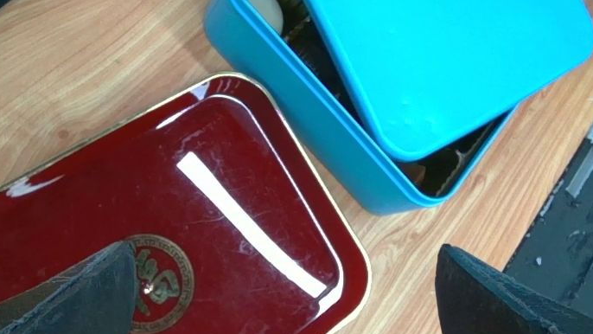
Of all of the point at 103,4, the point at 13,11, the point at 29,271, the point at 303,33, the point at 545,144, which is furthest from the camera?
the point at 545,144

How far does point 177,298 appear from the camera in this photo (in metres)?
0.316

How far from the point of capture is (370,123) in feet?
1.029

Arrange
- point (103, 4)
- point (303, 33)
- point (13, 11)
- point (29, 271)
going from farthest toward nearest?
point (303, 33) > point (103, 4) > point (13, 11) > point (29, 271)

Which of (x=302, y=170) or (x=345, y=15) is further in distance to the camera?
(x=302, y=170)

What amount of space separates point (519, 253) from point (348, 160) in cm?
17.6

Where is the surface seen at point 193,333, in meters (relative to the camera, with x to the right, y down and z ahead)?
(-0.059, 0.095, 0.316)

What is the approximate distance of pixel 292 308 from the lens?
0.341m

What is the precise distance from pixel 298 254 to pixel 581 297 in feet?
0.800

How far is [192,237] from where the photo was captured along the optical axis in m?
0.325

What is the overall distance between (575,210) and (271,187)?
0.263 metres

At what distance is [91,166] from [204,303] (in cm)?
10.0

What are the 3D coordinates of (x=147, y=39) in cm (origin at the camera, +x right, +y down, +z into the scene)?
(-9.0, -7.6, 33.9)

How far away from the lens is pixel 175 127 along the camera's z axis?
1.094 feet

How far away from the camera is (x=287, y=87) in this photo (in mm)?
330

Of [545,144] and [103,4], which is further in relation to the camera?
[545,144]

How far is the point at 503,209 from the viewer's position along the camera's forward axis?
0.426 meters

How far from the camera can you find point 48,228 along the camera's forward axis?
296 mm

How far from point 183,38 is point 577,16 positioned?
26.1 cm

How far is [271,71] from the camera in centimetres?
32.6

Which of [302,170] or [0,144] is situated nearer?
[0,144]

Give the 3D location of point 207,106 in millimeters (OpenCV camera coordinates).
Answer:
(-54, -36, 344)

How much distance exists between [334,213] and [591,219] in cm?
24.4
